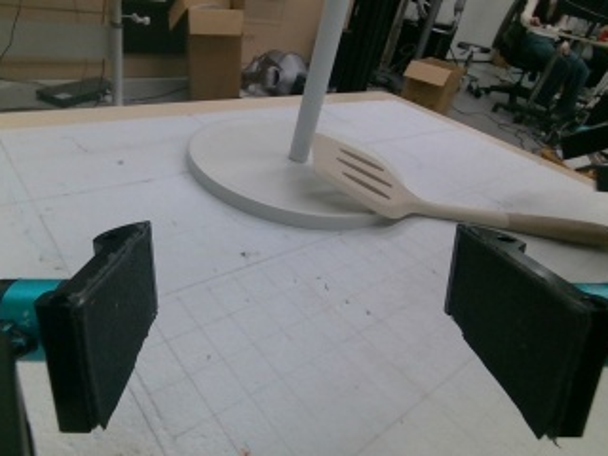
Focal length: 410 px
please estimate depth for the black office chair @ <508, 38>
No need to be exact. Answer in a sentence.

Relative to the camera, the black office chair @ <508, 38> sits at a depth of 3482 mm.

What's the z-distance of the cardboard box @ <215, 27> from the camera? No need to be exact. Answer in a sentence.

The cardboard box @ <215, 27> appears at a camera distance of 2140 mm.

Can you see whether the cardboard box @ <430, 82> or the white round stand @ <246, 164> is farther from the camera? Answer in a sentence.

Looking at the cardboard box @ <430, 82> and the white round stand @ <246, 164>, the one further back is the cardboard box.

